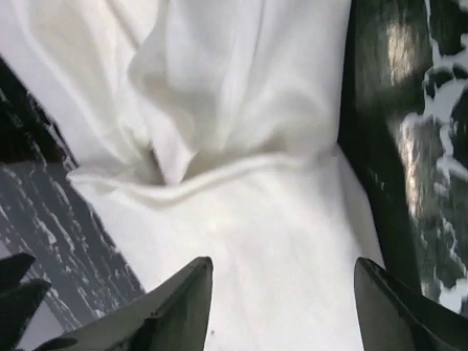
[request] In the direction the gripper is pointing, how far off is the white cloth at pixel (183,71)? Round it. Write numbers in words.
[reply] Eight centimetres
[request] The white cloth at pixel (183,71) sideways from the fingers: how far? Round it. Write numbers in words.
[reply] Four centimetres left
